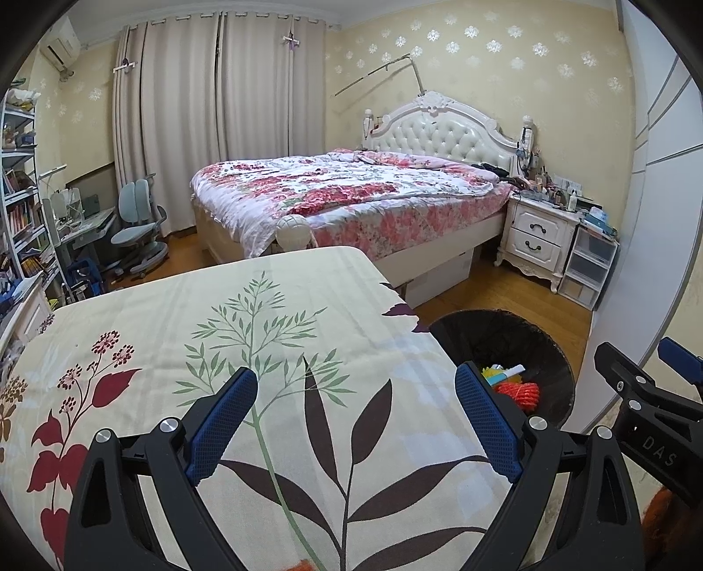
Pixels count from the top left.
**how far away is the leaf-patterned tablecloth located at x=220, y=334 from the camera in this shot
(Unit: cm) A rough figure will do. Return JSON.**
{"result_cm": 30}

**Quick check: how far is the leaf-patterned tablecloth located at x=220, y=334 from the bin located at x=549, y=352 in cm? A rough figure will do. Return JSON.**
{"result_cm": 51}

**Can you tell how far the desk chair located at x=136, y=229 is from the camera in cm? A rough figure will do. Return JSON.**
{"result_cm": 172}

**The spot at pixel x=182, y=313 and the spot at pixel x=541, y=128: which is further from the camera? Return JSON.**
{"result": "spot at pixel x=541, y=128"}

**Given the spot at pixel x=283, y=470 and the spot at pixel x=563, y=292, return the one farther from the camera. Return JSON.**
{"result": "spot at pixel x=563, y=292"}

